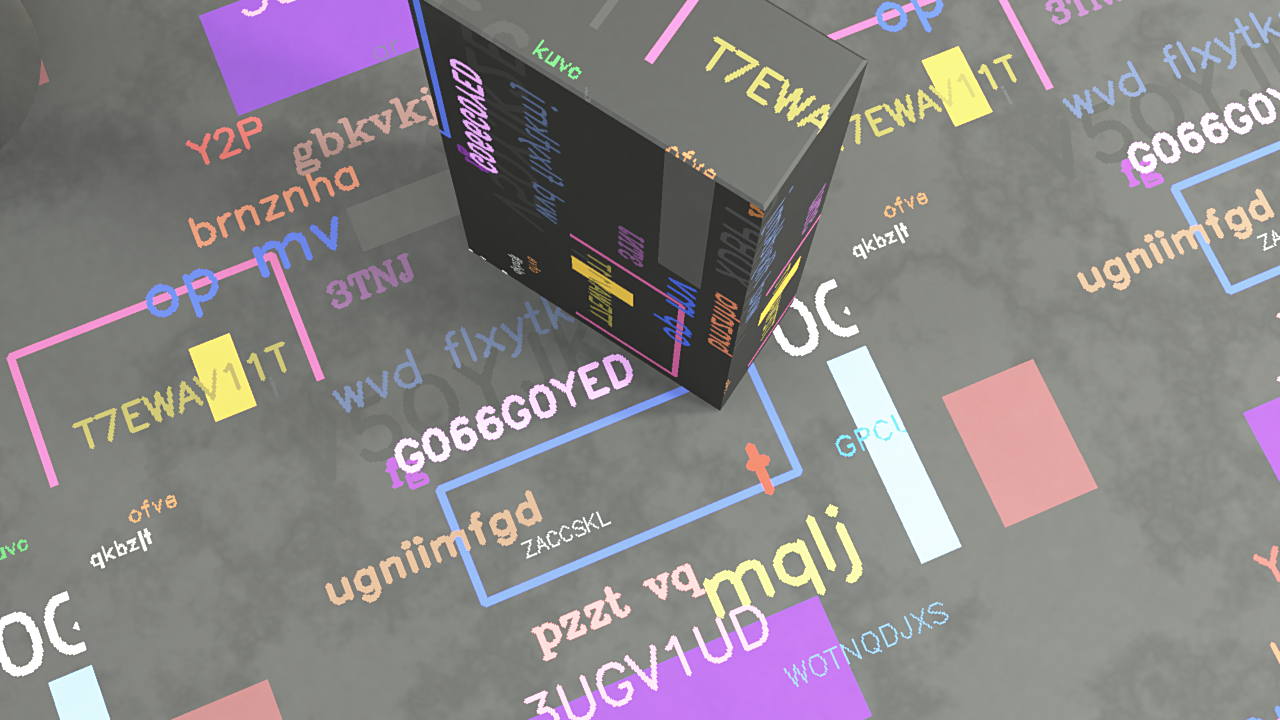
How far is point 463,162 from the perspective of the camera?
1.504ft

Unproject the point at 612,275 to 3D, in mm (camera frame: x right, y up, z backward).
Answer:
(-7, 22, -466)

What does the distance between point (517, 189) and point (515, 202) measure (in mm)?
11

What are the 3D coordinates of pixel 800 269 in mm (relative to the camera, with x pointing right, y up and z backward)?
(45, 25, -493)

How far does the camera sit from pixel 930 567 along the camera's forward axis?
0.510 metres

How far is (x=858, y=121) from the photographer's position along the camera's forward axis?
1.797 feet

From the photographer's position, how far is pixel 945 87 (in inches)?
21.70

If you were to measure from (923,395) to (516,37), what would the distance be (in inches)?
8.05

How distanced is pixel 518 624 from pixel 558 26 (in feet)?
0.649

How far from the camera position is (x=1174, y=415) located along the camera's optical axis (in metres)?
0.523

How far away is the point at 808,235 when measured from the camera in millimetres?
462

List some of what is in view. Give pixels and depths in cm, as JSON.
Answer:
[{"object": "box", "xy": [643, 162], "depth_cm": 37.9}]

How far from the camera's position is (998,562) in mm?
511

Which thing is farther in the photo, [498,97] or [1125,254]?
[1125,254]

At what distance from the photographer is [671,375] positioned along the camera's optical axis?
0.519 meters

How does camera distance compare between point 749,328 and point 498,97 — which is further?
point 749,328

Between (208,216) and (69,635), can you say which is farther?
(208,216)

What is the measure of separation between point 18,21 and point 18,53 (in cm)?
1.0
